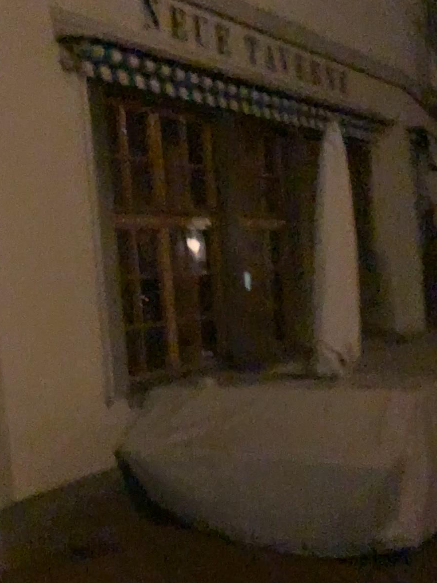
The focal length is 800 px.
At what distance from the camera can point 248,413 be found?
15.4 ft

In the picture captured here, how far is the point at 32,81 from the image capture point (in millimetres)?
4680

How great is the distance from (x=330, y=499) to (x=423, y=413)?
0.70 meters

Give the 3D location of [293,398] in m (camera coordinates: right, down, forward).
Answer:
(0.43, 0.61, 4.57)

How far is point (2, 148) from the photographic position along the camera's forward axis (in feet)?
14.6

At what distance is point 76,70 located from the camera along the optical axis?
16.4 feet

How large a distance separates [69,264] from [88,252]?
7.1 inches

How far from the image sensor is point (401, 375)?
4.83 m

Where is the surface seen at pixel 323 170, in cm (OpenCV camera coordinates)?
(62, -71, 478)

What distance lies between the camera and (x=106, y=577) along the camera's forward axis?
4.11 m

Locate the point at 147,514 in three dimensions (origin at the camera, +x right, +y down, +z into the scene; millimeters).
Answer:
(-438, 1383, 4909)

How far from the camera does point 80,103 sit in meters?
5.02

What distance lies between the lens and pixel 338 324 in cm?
470

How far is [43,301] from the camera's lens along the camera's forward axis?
183 inches

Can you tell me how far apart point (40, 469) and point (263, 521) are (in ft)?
4.29
